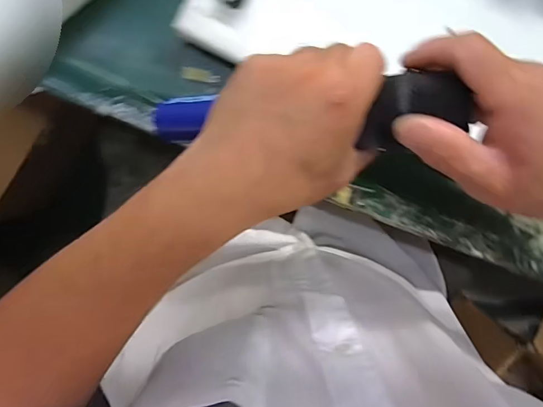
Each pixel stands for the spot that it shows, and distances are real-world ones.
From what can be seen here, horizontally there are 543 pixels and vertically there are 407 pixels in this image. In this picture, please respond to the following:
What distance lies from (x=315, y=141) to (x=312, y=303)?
0.181 m

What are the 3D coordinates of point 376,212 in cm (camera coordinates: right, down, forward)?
(10.3, 0.8, 40.7)

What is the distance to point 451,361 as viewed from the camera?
0.911 ft

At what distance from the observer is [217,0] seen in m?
0.340

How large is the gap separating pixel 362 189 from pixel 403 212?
0.048 metres

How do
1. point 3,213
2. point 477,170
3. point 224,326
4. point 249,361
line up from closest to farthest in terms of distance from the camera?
1. point 477,170
2. point 249,361
3. point 224,326
4. point 3,213

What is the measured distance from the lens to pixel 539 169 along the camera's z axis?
203mm

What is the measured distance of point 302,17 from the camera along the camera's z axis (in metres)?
0.381

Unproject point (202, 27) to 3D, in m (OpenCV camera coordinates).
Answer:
(-0.057, -0.146, 0.345)

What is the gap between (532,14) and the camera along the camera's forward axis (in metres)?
0.374

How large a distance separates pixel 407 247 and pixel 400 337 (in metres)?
0.242

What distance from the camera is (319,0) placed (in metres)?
0.382

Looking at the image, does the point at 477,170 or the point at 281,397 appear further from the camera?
the point at 281,397

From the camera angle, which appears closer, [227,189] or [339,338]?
[227,189]

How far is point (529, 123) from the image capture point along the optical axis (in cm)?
19.3

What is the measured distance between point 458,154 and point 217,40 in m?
0.231

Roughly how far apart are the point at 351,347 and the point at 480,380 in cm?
8.7

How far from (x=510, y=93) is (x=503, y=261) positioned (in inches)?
10.86

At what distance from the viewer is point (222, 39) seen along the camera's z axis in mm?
355

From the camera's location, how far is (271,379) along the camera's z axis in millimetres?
287

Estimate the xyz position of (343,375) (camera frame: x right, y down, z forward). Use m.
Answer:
(0.048, 0.111, 0.285)

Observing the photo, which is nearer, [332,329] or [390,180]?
[332,329]

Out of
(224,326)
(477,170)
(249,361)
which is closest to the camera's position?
(477,170)
